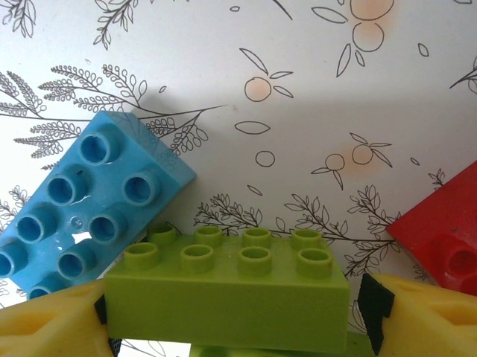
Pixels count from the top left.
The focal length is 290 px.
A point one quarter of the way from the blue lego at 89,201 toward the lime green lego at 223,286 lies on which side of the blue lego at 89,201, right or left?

right

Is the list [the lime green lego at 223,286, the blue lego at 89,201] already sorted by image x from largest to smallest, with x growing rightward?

yes

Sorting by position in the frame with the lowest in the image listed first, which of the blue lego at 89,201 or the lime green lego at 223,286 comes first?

the lime green lego

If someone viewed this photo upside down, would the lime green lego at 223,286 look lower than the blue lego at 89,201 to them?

no

